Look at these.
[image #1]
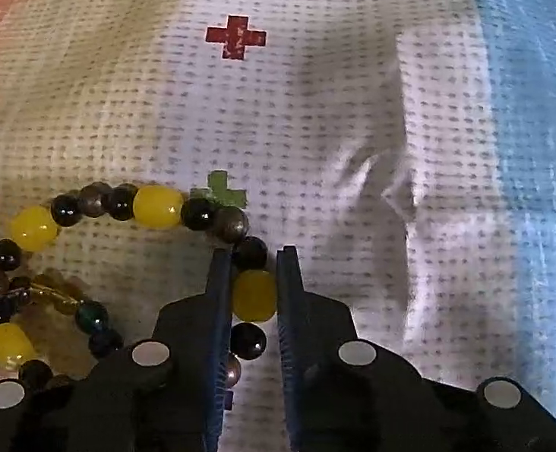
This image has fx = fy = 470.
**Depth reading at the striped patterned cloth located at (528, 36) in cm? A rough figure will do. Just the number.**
14

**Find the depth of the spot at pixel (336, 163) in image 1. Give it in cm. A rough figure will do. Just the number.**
13

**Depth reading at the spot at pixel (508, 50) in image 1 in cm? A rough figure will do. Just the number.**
14

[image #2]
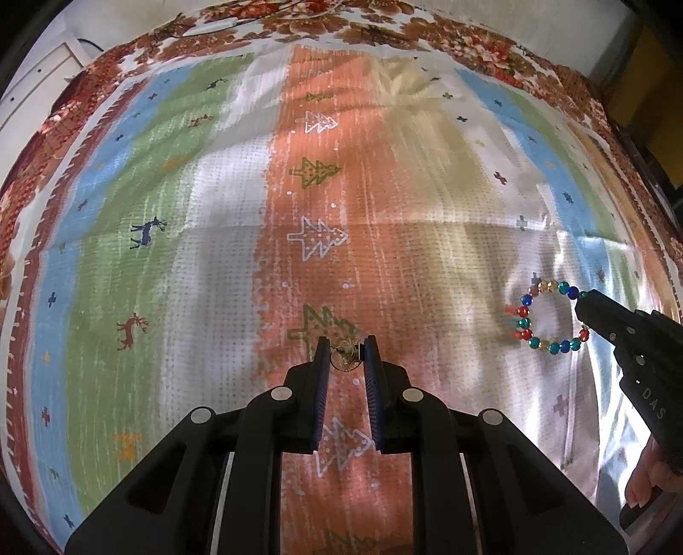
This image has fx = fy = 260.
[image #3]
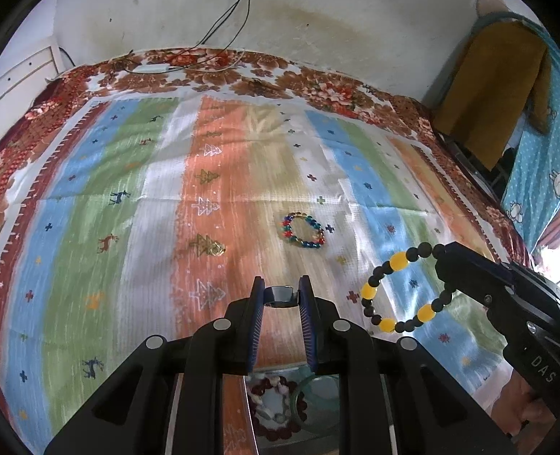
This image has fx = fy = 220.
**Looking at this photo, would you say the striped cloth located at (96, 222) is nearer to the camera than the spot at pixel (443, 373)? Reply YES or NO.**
NO

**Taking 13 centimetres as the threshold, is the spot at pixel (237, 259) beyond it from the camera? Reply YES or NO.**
YES

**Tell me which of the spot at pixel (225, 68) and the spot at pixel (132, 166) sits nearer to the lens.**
spot at pixel (132, 166)

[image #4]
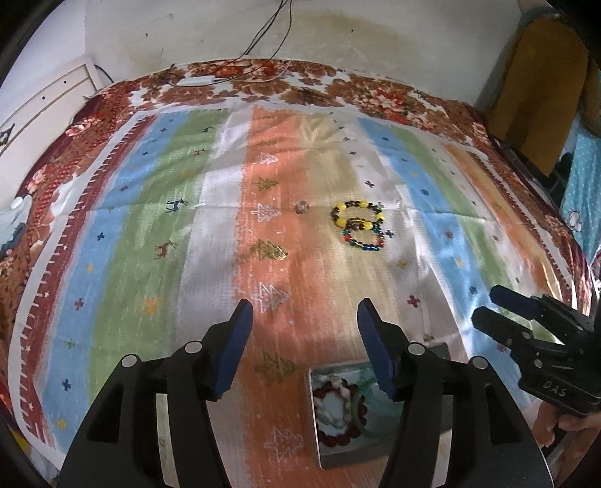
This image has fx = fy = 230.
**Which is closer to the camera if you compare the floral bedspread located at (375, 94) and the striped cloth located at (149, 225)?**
striped cloth

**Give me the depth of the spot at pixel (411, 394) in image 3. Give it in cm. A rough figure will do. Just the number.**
4

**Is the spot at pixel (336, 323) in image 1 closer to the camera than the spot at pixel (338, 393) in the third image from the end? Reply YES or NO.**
YES

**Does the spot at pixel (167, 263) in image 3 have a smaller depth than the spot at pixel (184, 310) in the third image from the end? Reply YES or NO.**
NO

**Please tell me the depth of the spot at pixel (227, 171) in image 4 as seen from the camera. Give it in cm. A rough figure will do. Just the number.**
38

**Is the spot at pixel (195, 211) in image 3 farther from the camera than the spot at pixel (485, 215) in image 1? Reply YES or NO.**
YES

